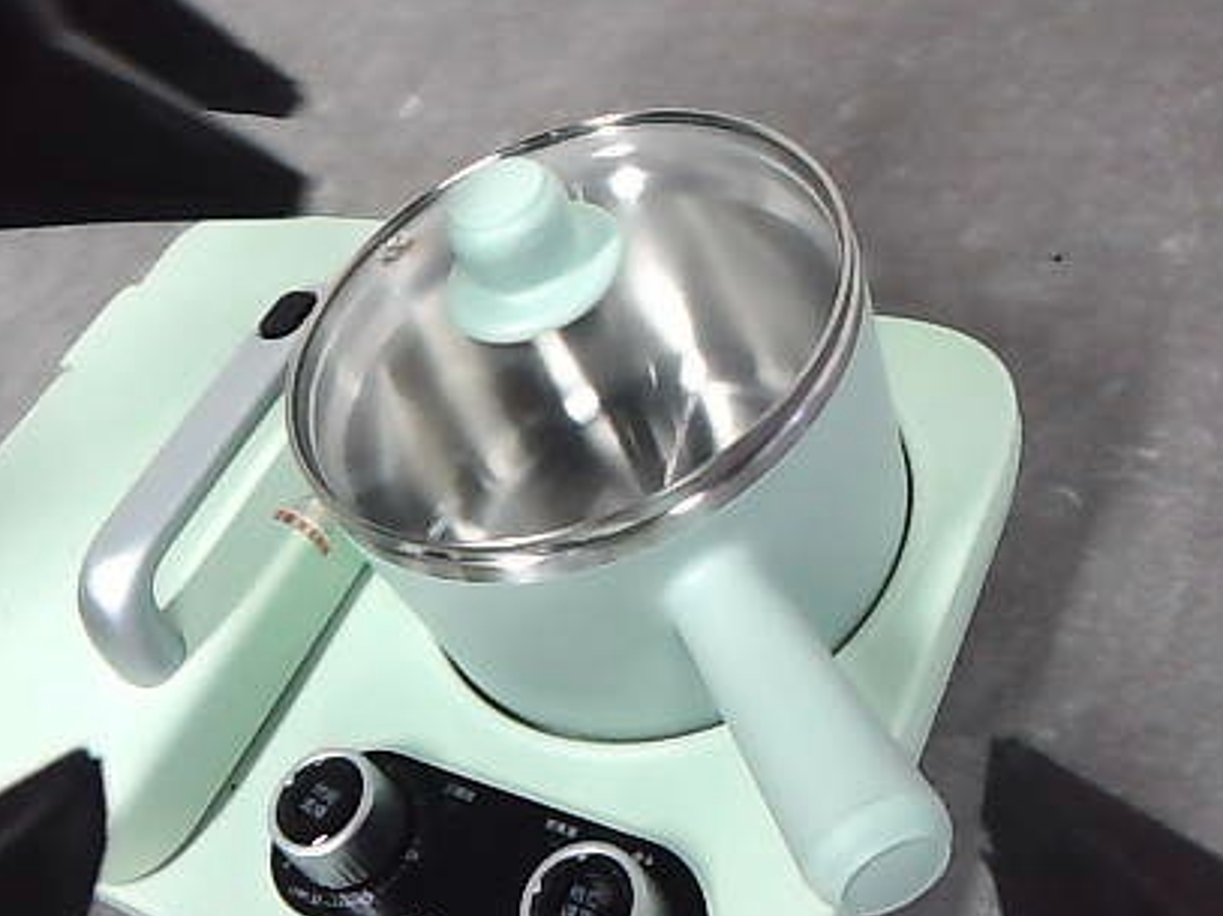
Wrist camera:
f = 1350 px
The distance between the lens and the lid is 32.9 cm.
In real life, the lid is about 14.9 cm long.
